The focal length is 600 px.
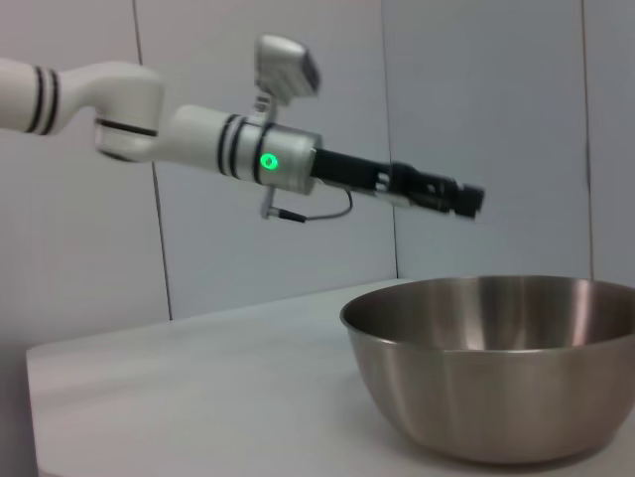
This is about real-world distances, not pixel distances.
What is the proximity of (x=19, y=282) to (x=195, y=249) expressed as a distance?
0.225 m

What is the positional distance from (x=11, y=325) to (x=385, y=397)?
1.798 ft

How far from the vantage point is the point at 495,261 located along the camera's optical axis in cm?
85.0

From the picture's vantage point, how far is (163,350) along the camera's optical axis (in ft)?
2.401

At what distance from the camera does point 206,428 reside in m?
0.511

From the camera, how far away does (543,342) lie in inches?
19.99

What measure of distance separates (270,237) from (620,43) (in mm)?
521

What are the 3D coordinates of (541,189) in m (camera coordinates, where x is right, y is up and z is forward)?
(0.277, 0.065, 0.772)

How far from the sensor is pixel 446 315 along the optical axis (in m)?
0.543

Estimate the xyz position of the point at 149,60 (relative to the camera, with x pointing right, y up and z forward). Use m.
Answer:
(-0.234, 0.240, 0.809)

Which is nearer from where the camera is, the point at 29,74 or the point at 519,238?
the point at 29,74

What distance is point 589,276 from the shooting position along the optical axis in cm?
73.3

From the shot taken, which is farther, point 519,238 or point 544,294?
point 519,238

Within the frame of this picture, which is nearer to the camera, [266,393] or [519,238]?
[266,393]

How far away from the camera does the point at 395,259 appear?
40.35 inches

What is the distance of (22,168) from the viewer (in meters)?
0.751

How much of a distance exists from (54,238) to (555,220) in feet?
2.087

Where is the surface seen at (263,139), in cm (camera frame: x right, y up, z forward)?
(-5.3, 8.8, 52.7)

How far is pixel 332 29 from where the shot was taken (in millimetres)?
935

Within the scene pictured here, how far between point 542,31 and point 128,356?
63.6 centimetres

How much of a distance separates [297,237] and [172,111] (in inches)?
10.28
